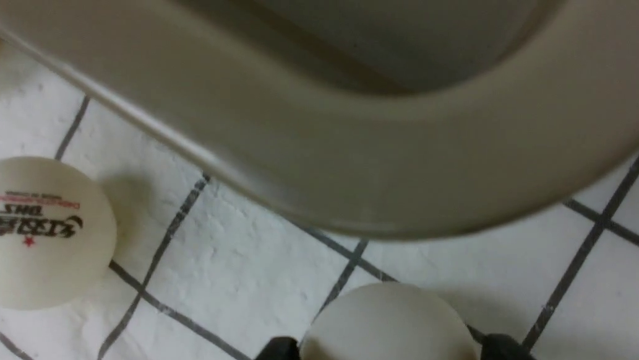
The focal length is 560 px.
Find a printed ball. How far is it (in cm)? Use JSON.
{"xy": [38, 215], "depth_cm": 13.6}
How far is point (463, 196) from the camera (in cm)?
5.7
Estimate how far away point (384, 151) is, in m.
0.059
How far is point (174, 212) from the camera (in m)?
0.164
